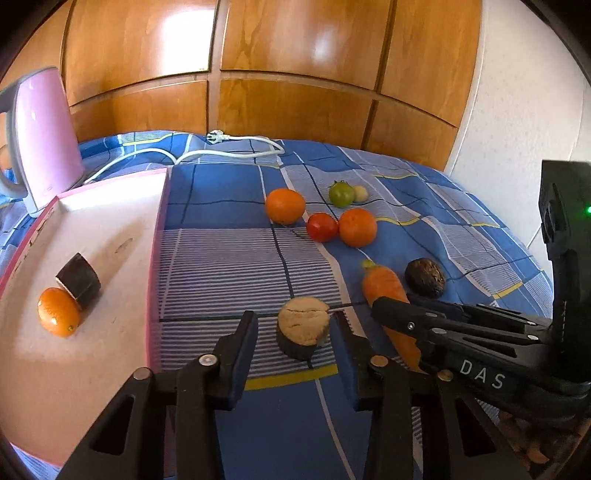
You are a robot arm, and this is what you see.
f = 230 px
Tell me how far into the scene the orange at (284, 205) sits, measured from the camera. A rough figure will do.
22 centimeters

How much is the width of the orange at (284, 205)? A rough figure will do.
4 centimeters

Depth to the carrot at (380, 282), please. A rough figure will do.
16 centimeters

